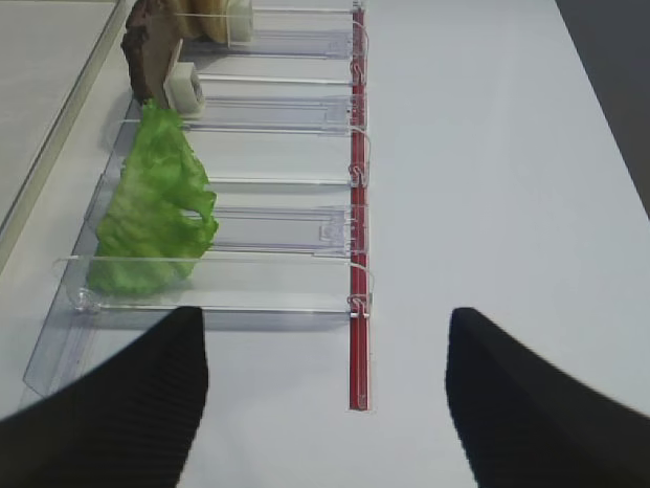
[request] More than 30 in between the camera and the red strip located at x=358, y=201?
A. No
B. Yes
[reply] A. No
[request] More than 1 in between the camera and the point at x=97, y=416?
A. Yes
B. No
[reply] A. Yes
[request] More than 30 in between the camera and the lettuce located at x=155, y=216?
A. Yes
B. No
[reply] B. No
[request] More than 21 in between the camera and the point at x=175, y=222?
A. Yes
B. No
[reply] B. No
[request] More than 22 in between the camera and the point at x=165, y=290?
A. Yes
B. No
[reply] B. No
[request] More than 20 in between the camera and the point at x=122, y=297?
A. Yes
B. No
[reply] B. No
